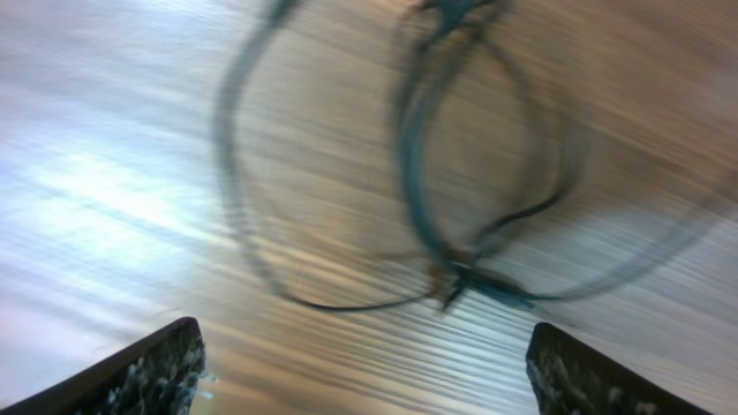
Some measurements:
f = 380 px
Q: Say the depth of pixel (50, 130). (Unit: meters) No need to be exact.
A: It's 0.19 meters away.
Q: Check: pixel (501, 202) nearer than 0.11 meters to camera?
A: no
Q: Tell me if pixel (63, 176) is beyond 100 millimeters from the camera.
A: yes
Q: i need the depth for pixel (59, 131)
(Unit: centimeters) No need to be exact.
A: Estimated at 19 centimeters.
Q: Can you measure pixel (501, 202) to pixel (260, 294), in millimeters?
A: About 160 millimeters.
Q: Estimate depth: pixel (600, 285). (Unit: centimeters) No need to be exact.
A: Somewhere near 25 centimeters.
